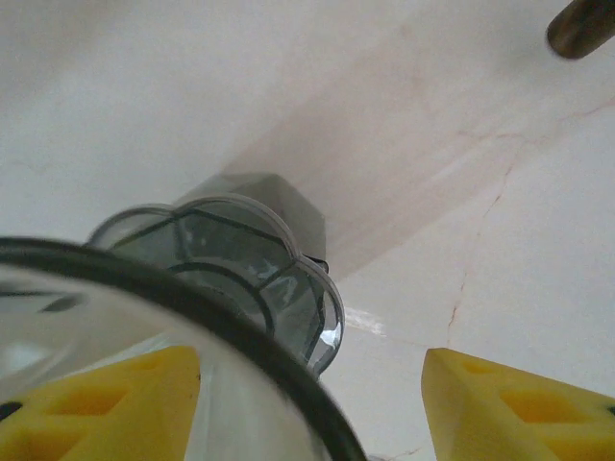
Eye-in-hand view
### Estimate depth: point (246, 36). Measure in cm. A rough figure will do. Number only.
20

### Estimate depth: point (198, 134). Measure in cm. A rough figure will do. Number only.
21

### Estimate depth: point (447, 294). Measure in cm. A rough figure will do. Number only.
23

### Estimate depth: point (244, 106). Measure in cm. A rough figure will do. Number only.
21

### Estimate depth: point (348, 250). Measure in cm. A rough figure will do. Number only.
23

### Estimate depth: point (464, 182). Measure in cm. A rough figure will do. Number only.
21

